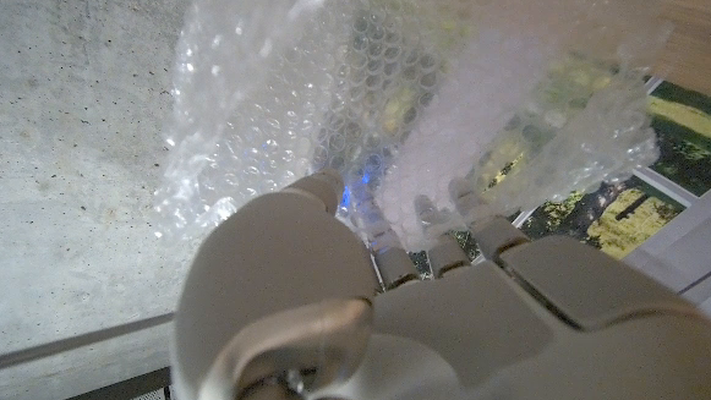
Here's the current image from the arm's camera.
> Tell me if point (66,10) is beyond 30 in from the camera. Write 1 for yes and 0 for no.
0
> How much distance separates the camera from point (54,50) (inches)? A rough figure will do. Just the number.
20
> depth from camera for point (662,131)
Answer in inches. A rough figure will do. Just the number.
13
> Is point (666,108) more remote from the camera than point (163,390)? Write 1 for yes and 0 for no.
0
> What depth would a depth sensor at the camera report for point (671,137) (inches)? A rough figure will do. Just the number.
13
